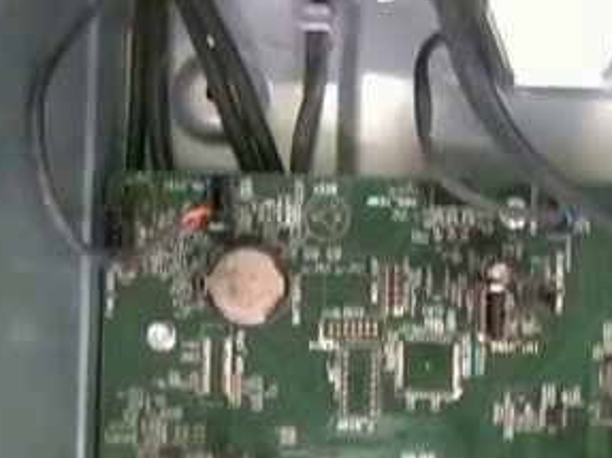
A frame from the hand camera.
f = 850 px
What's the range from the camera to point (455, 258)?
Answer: 8.9 inches
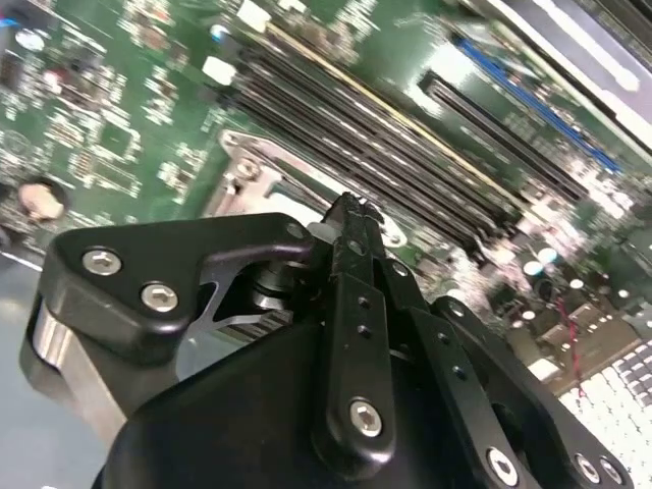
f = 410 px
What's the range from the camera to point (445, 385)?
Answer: 3.0 inches
